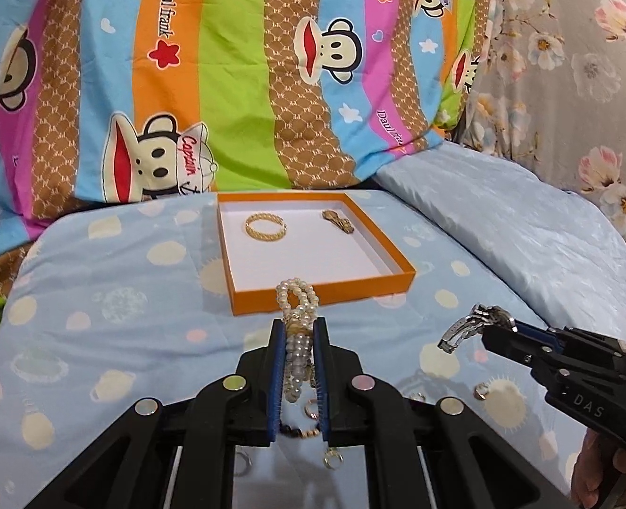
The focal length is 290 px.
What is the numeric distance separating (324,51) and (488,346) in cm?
69.4

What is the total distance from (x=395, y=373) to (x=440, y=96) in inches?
36.44

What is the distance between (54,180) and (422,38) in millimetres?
1064

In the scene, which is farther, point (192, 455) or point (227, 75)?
point (227, 75)

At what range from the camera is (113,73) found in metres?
0.335

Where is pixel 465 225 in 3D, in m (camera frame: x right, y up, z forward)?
(0.264, 0.050, 0.451)

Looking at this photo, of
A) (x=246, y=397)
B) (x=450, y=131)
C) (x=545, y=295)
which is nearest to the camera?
(x=246, y=397)

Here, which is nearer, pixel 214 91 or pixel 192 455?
pixel 192 455

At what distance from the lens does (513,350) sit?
0.475 ft

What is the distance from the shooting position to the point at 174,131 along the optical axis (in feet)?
1.471

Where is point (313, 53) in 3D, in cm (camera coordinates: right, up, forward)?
(0.8, 47.4, 56.5)

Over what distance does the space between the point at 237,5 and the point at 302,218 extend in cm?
49.2

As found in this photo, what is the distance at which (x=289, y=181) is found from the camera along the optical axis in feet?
1.767

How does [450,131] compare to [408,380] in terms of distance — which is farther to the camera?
[450,131]

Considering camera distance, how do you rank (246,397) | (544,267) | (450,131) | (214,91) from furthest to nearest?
(450,131) > (214,91) > (544,267) > (246,397)

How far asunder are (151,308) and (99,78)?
41.5 cm

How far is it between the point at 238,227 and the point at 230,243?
3.6cm

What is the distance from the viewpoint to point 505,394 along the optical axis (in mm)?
227

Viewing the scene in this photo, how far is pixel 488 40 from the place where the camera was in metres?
0.762

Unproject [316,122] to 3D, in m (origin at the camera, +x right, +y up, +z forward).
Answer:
(0.009, 0.282, 0.578)

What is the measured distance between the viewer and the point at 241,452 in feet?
0.541

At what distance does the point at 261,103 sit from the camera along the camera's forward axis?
1.689ft

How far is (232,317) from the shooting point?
0.262 m
